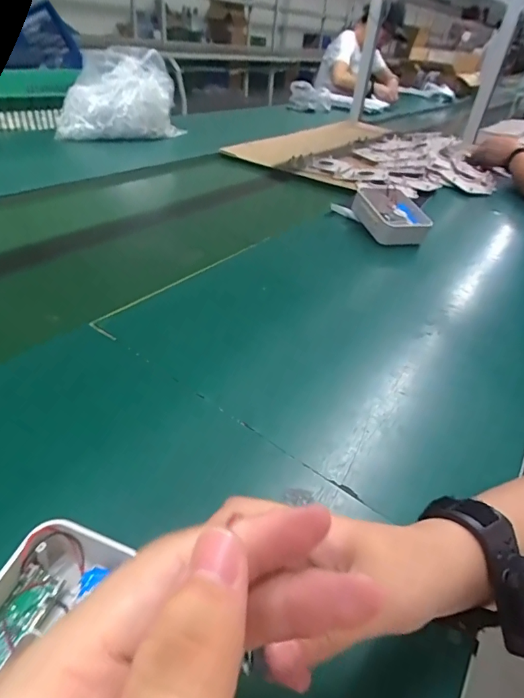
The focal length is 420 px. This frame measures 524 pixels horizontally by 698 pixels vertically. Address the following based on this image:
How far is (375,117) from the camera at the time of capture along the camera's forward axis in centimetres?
189.2

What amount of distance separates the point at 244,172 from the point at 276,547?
41.67 inches

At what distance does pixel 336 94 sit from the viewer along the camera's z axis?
1.786m

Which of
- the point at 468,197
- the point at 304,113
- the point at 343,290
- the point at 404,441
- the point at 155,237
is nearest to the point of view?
the point at 404,441

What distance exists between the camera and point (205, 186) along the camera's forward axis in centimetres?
109.2

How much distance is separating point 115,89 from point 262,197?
19.45 inches

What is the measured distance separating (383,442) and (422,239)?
0.472 m

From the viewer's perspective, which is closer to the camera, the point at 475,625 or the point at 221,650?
the point at 221,650

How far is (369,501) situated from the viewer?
0.341 metres

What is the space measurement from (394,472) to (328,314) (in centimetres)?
50.7

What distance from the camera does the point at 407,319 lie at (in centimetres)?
87.4

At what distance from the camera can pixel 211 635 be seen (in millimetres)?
76

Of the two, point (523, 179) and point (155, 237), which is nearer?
point (155, 237)

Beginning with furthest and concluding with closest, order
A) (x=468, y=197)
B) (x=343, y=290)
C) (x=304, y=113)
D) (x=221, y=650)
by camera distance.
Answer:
(x=304, y=113) > (x=468, y=197) > (x=343, y=290) > (x=221, y=650)

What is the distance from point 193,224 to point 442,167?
28.13 inches

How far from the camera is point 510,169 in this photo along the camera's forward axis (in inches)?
43.31

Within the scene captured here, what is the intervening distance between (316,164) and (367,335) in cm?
44.3

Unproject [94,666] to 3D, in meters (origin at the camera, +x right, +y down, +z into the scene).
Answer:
(-0.031, 0.059, 0.078)

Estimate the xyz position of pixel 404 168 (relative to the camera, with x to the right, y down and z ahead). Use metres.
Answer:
(0.342, -0.434, 1.019)

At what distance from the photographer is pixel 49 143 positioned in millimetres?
1033

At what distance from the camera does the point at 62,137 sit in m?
1.028

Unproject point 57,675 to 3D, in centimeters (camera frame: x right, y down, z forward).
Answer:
(-3.6, 5.8, 7.5)

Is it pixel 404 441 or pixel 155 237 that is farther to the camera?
pixel 155 237
